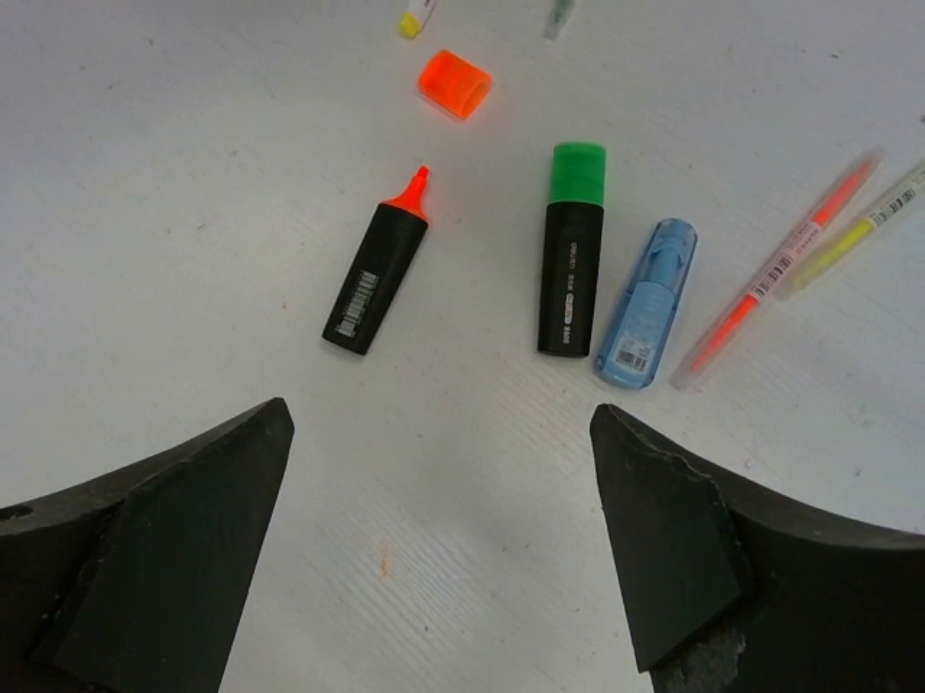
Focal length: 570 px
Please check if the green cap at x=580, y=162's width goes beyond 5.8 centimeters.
No
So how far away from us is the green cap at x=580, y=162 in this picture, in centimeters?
Roughly 27.3 centimeters
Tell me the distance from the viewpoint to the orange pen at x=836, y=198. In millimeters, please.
Roughly 272 millimeters
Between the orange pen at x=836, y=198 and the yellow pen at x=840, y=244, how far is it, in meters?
Roughly 0.025 meters
